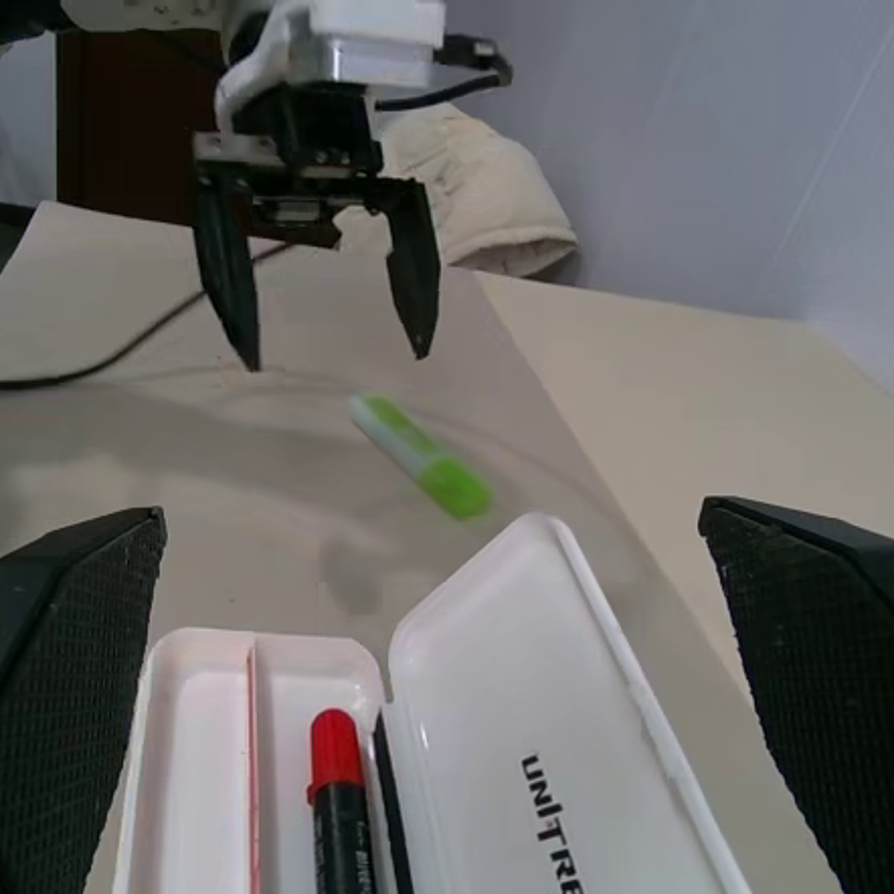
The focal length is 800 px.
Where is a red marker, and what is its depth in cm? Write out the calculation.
Position in the image: (344, 844)
Edges: (315, 843), (370, 839)
Apparent size = sqrt((370 - 315)**2 + (843 - 839)**2) = 55 px
Physical size ~ 1.6 cm
Distance = focal length * physical size / apparent size = 800 * 1.6 / 55 = 23.3 cm
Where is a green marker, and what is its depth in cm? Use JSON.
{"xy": [443, 476], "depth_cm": 43.6}
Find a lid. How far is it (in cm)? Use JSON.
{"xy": [569, 848], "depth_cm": 19.8}
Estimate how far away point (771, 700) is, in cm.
8.5
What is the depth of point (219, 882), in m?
0.238
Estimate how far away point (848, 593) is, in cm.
7.3
